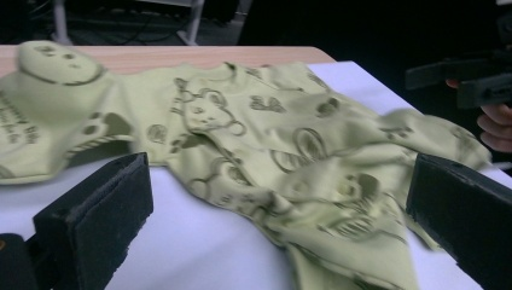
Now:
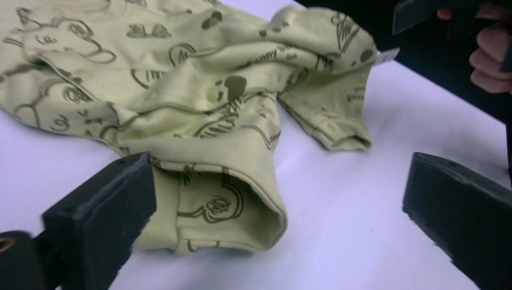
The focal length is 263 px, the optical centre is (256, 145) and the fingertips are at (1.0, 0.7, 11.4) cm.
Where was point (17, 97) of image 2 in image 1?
[192, 170]
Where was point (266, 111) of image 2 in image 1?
[393, 213]
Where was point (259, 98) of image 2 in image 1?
[384, 197]
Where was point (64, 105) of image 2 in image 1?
[233, 186]
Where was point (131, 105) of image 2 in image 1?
[280, 191]
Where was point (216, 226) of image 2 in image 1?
out of view
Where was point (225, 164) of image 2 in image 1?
[395, 282]
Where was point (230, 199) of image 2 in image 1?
out of view
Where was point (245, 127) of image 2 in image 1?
[390, 235]
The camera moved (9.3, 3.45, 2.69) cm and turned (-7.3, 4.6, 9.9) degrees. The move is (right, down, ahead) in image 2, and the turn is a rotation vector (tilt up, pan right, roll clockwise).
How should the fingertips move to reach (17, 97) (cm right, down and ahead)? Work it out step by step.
Match in image 1: (192, 170)
Lens distortion: small
With the camera's turn undone = (192, 170) rotated by (7.3, -4.6, -9.9) degrees = (172, 149)
Shift in x = 172 − 17 = 155 px
Pixels from centre = 172 − 256 = -84 px
Depth = (focal length × move right − pixels from centre × move ahead) ÷ shift = (263 × 9.3 − (-84) × 2.69) ÷ 155 = (2445.9 − (-225.96)) ÷ 155 = 2671.86 ÷ 155 = 17.2 cm
Right of the camera ≈ -15.8 cm
Down from the camera ≈ -3.2 cm
From the fingertips = (right, down, depth) − fingertips = (-15.8, -3.2, 17.2) − (1.0, 0.7, 11.4) = (-16.8, -3.9, 5.8) cm
Between the fingers? no
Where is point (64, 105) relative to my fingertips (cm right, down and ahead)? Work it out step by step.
Match in image 1: (233, 186)
Lens distortion: small
With the camera's turn undone = (233, 186) rotated by (7.3, -4.6, -9.9) degrees = (217, 158)
Shift in x = 217 − 64 = 153 px
Pixels from centre = 217 − 256 = -39 px
Depth = (focal length × move right − pixels from centre × move ahead) ÷ shift = (263 × 9.3 − (-39) × 2.69) ÷ 153 = (2445.9 − (-104.91)) ÷ 153 = 2550.81 ÷ 153 = 16.7 cm
Right of the camera = (x − centre x) × depth ÷ focal length = (64 − 256) × 16.7 ÷ 263 = -12.2 cm
Down from the camera = (y − centre y) × depth ÷ focal length = (105 − 145) × 16.7 ÷ 263 = -2.5 cm
From the fingertips = (right, down, depth) − fingertips = (-12.2, -2.5, 16.7) − (1.0, 0.7, 11.4) = (-13.2, -3.2, 5.3) cm
Between the fingers? no
